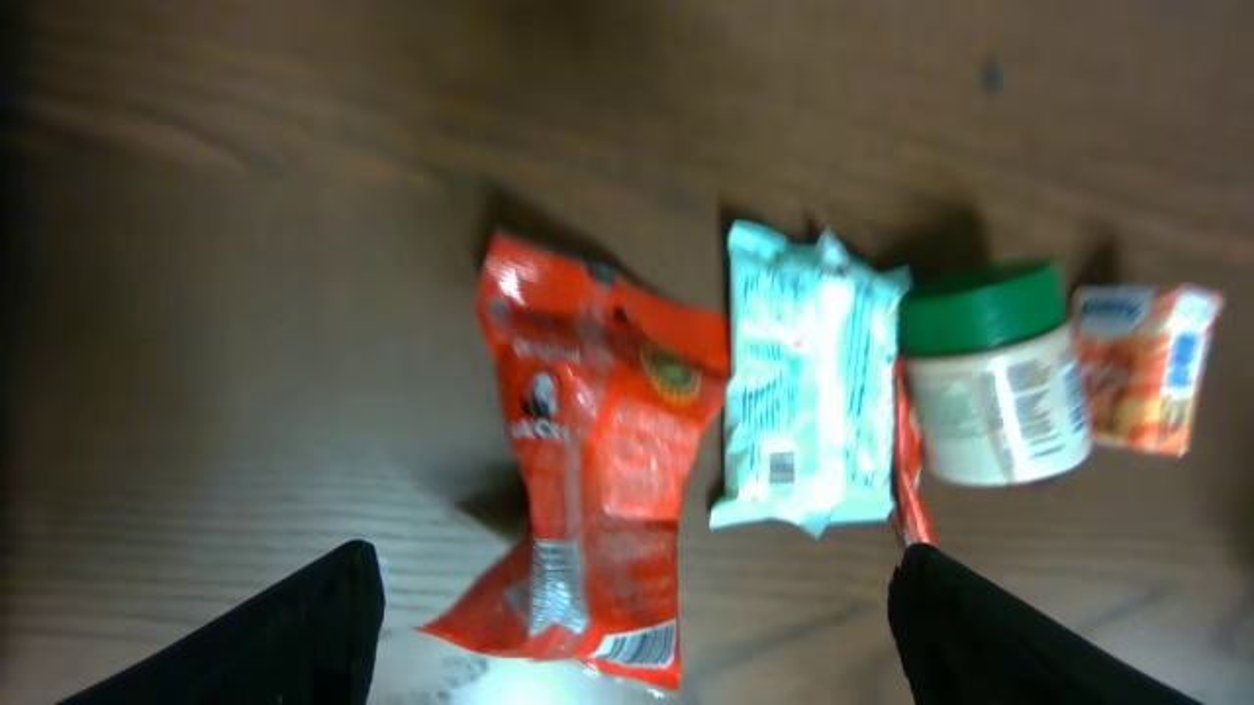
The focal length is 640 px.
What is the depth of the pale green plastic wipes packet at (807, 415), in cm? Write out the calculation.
True span ≈ 12.5 cm
Edges: (800, 526), (820, 239)
Span in pixels = √((820 - 800)² + (526 - 239)²) = 288 px
Distance from the camera = focal length · true span / span in pixels = 640 · 12.5 / 288 = 27.8 cm
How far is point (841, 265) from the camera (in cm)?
26.4
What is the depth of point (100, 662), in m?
0.234
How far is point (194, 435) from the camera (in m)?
0.236
